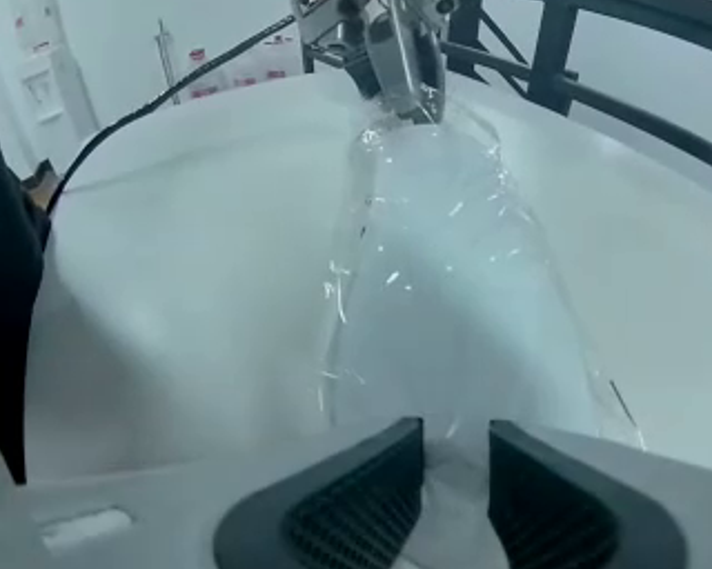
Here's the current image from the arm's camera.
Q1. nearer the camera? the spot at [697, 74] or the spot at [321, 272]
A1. Looks like the spot at [321, 272].

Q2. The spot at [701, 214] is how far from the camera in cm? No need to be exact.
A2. It's about 21 centimetres away.

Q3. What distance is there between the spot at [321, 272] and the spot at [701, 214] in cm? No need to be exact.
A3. Approximately 36 centimetres.

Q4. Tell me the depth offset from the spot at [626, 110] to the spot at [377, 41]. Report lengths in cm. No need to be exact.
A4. Just about -21 centimetres.

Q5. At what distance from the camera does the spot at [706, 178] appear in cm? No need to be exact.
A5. Estimated at 325 centimetres.

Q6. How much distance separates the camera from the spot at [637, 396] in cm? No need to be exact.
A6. Approximately 13 centimetres.

